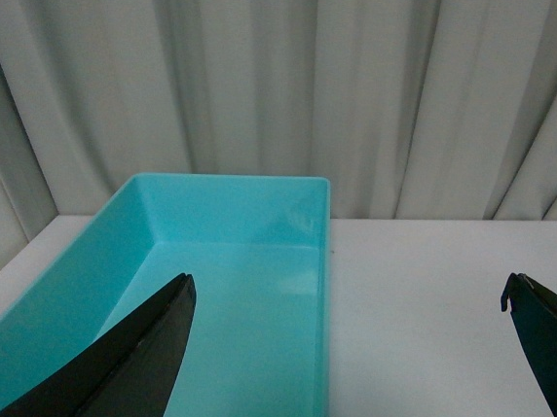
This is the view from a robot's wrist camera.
Q1. Going 0.5 m along the direction the fingers point: short of the turquoise bin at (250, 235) still?
A1. No

Q2. Where does the turquoise bin sit laterally compared with the fingertips?
A2. Left 0.086 m

